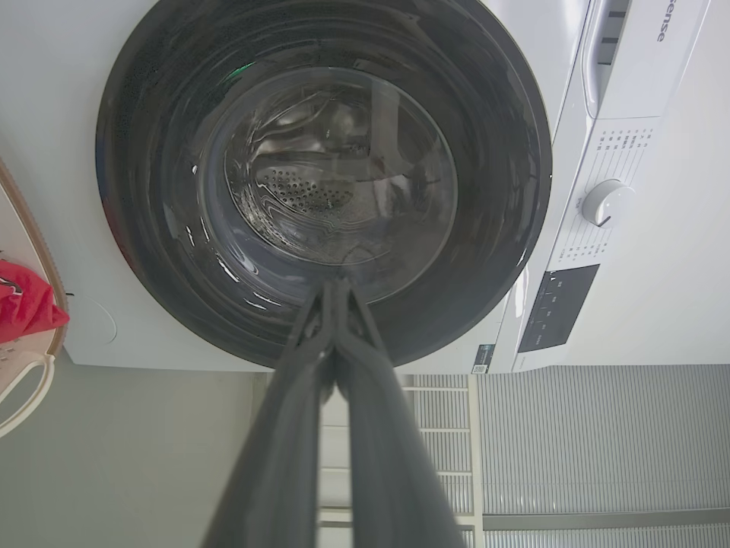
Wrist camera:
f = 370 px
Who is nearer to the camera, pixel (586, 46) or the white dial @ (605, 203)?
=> Comparing pixel (586, 46) with the white dial @ (605, 203), the nearer to the camera is pixel (586, 46).
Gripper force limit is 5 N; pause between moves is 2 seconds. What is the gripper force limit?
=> 5 N
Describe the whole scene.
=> A white front-loading washing machine with a dark round door fills much of the view, turned sideways in the picture. A grey gripper reaches in from the bottom edge, and part of a pale basket with something red in it shows at the left. A white rack and a ribbed pale surface are visible near the bottom right.
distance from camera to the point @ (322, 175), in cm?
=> The camera depth at the point @ (322, 175) is 47.7 cm.
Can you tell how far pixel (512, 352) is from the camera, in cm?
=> Pixel (512, 352) is at a depth of 61.0 cm.
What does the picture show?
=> A grey gripper is in front of the round dark door of a white washing machine.
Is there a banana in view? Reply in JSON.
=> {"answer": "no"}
